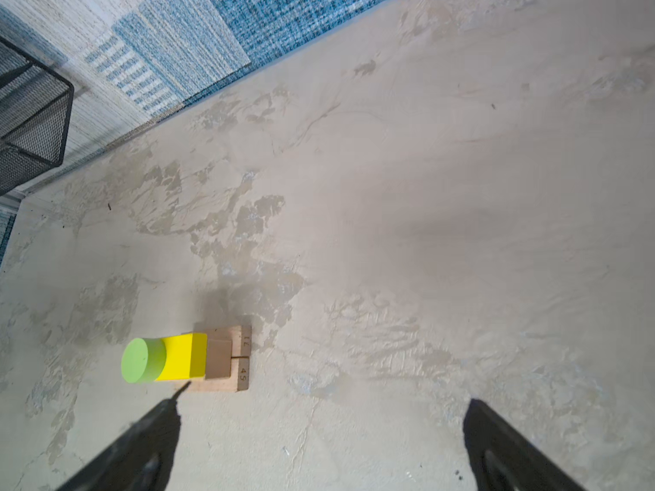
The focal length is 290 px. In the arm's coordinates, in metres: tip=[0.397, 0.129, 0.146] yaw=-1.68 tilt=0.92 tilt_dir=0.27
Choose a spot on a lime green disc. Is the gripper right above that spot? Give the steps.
Lime green disc: pixel (144, 356)
Where the gripper would land: (399, 395)
Gap right in the picture ≈ -0.167 m
Gap up in the picture ≈ 0.025 m
Picture right, in the arm's axes = (cos(yaw), sin(yaw)) = (cos(-1.68), sin(-1.68)) = (-0.109, -0.994)
Picture up, in the arm's axes = (-sin(yaw), cos(yaw)) = (0.994, -0.109)
Move = gap right · picture right + gap up · picture up = -0.167 · (-0.109, -0.994) + 0.025 · (0.994, -0.109) = (0.043, 0.163) m
Target = tip + move = (0.397, 0.129) + (0.043, 0.163) = (0.440, 0.292) m
Distance to move = √(0.043² + 0.163²) = 0.169 m
Lined up (within 0.02 m)? 0.169 ≥ 0.02, so no
